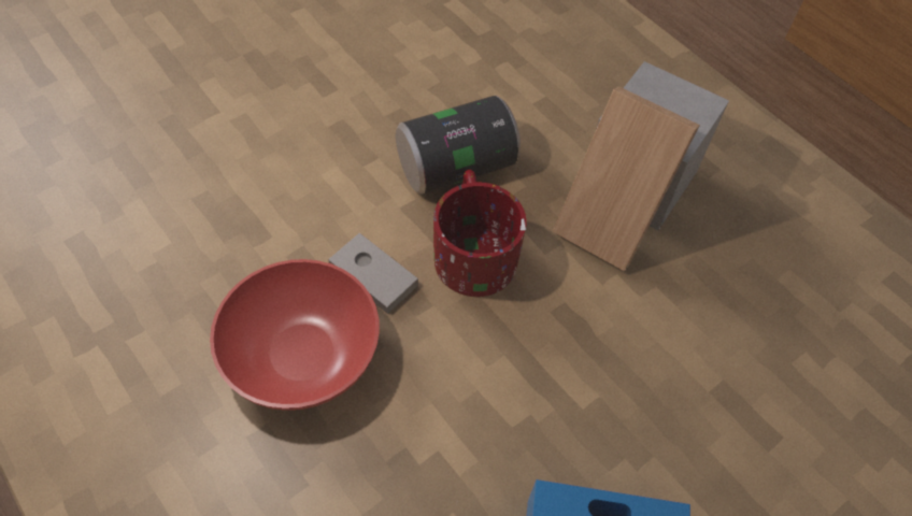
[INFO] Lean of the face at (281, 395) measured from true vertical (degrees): 52
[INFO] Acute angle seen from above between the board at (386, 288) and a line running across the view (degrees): 41
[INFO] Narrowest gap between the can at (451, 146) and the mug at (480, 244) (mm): 6
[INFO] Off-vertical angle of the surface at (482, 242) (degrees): 90
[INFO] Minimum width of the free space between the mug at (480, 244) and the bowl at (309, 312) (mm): 75
